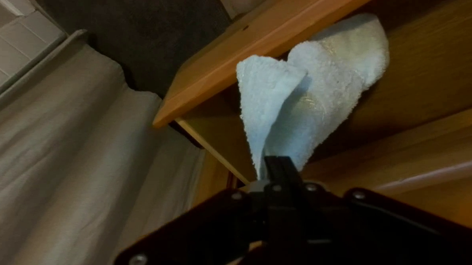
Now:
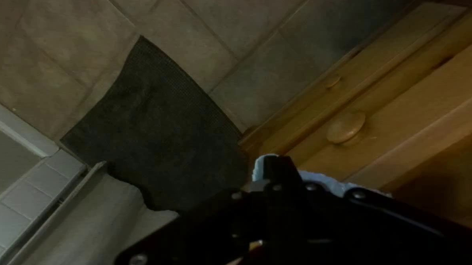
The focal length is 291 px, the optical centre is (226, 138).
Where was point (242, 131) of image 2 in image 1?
[232, 18]
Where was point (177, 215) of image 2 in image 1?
[157, 99]
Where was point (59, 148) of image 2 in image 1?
[35, 9]
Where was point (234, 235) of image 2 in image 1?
on the gripper
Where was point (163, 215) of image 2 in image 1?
[144, 95]
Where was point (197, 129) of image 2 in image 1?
[185, 8]
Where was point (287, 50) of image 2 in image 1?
out of view
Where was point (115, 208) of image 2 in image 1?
[94, 78]
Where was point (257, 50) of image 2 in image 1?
out of view
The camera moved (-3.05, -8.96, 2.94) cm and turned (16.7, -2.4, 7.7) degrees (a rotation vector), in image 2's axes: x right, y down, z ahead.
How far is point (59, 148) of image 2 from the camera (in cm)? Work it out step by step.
Same point in image 1: (35, 9)
Lens distortion: small
Corrected for the turn = (35, 9) rotated by (-16.7, 2.4, -7.7) degrees = (55, 126)
Shift in y = 126 - 148 = -22 px
Pixels from centre = 126 - 138 = -12 px
Depth = (focal length * move down - pixels from centre * move ahead) / shift = (291 * (-8.96) - (-12) * 2.94) / (-22) = (-2607.36 - (-35.28)) / (-22) = -2572.08 / (-22) = 116.9 cm
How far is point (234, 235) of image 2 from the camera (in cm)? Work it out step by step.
Same point in image 1: it moves with the camera, so can't triangulate
Depth by eye ≈ 12.3 cm
